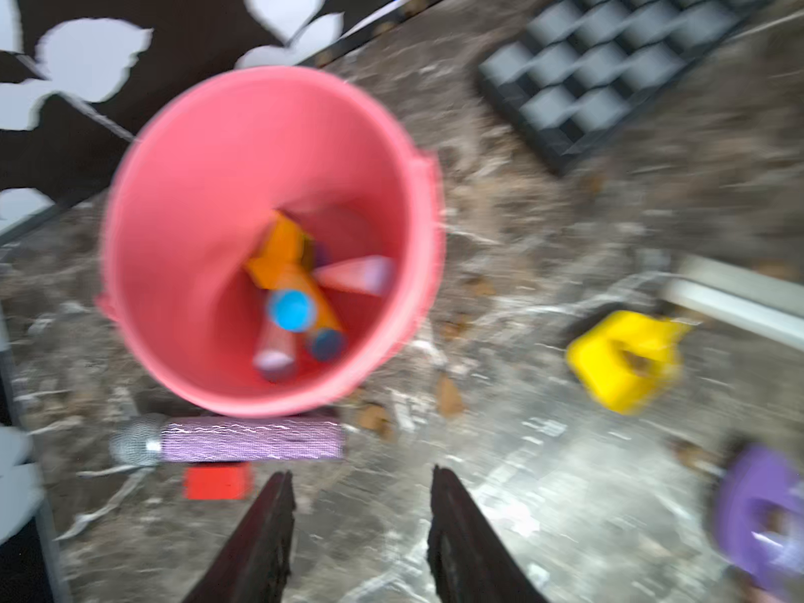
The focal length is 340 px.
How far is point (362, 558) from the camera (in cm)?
34.4
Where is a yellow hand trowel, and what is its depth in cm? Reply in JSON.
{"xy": [624, 359], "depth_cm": 32.6}
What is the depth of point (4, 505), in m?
0.405
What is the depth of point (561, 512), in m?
0.327
